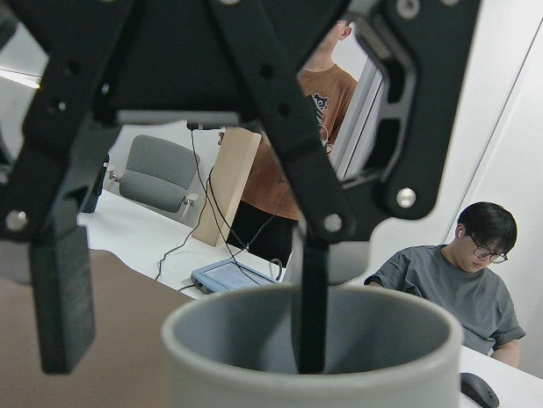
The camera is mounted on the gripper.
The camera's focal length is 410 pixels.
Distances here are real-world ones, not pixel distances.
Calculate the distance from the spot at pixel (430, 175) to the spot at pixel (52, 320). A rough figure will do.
0.10m.
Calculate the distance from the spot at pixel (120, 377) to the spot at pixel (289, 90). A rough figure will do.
0.46m.
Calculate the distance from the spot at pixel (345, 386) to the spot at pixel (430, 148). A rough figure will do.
0.06m.
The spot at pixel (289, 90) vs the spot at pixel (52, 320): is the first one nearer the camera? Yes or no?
Yes.
